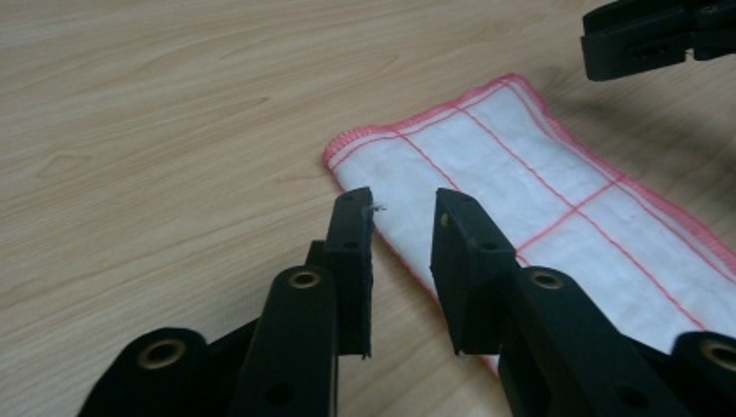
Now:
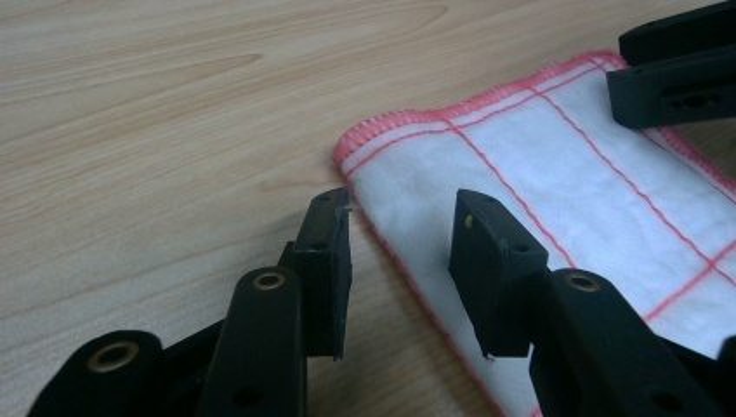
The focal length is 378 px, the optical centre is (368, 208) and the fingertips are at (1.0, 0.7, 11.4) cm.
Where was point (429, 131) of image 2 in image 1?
[384, 137]
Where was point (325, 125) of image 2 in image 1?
[316, 140]
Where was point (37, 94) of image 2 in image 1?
[124, 133]
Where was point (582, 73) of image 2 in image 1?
[493, 92]
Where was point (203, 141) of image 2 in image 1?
[236, 155]
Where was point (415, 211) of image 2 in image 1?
[378, 188]
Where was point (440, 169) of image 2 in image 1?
[391, 159]
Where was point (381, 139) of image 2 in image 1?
[352, 145]
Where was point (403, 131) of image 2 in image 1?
[366, 138]
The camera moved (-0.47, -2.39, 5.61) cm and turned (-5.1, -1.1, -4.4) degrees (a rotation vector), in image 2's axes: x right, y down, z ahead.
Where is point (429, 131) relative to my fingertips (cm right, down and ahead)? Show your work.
Same point in image 1: (384, 137)
Lens distortion: small
Without the rotation = (384, 137) rotated by (5.1, 1.1, 4.4) degrees = (399, 103)
Disparity in x = 399 - 429 = -30 px
Pixels from centre = 399 - 368 = 31 px
Depth = (focal length × move right - pixels from centre × move ahead) / disparity = (378 × (-0.47) - 31 × 5.61) / (-30) = (-177.66 - 173.91) / (-30) = -351.57 / (-30) = 11.7 cm
Right of the camera = (x - centre x) × depth / focal length = (429 - 368) × 11.7 / 378 = 1.9 cm
Down from the camera = (y - centre y) × depth / focal length = (131 - 208) × 11.7 / 378 = -2.4 cm
Offset = (right, down, depth) - fingertips = (1.9, -2.4, 11.7) - (1.0, 0.7, 11.4) = (0.9, -3.1, 0.3) cm
Would closing now pinch that exact spot? no
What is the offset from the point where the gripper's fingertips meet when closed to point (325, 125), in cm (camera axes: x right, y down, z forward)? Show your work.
Same point in image 1: (316, 140)
Lens distortion: small
Without the rotation = (316, 140) rotated by (5.1, 1.1, 4.4) degrees = (329, 101)
Disparity in y = 101 - 125 = -24 px
Pixels from centre = 101 - 208 = -107 px
Depth = (focal length × move down - pixels from centre × move ahead) / disparity = (378 × (-2.39) - (-107) × 5.61) / (-24) = (-903.42 - (-600.27)) / (-24) = -303.15 / (-24) = 12.6 cm
Right of the camera = (x - centre x) × depth / focal length = (325 - 368) × 12.6 / 378 = -1.4 cm
Down from the camera = (y - centre y) × depth / focal length = (125 - 208) × 12.6 / 378 = -2.8 cm
Offset = (right, down, depth) - fingertips = (-1.4, -2.8, 12.6) - (1.0, 0.7, 11.4) = (-2.4, -3.5, 1.2) cm
Would closing now pinch that exact spot? no
